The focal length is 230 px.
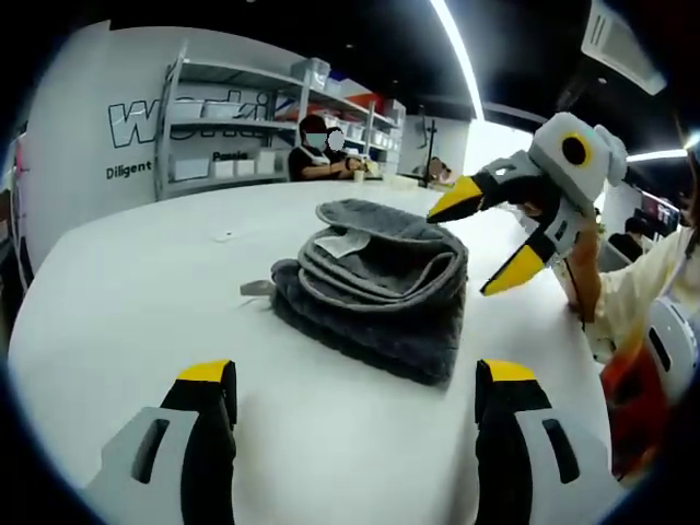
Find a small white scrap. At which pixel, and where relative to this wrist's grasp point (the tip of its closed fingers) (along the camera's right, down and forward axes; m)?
(228, 234), offset (-0.228, -0.102, 0.253)

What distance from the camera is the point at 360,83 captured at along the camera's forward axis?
358.9 cm

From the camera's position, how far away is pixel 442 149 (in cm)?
517.6

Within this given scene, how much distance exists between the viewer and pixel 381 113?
13.998 ft

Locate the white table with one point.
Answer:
[142, 284]

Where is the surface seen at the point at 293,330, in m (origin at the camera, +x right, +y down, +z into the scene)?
(-0.052, 0.058, 0.188)

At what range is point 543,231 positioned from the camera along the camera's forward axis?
0.13m

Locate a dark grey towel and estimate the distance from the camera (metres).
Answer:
[372,287], 0.167 metres

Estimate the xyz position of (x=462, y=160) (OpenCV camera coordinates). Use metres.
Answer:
(2.708, -2.582, 4.987)

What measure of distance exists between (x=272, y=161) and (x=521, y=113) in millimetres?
5162

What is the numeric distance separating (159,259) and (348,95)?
4.52 m

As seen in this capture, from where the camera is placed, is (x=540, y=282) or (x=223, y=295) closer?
(x=223, y=295)

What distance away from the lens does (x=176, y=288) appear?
20.9 cm

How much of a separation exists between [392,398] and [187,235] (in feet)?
1.41

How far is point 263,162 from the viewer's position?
226.1 centimetres

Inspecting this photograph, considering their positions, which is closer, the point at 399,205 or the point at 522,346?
the point at 522,346

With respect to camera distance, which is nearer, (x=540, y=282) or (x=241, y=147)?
(x=540, y=282)

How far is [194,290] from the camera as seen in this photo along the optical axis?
8.37 inches

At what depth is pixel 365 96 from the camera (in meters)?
3.87

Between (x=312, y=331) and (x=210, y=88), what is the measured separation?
2.86m
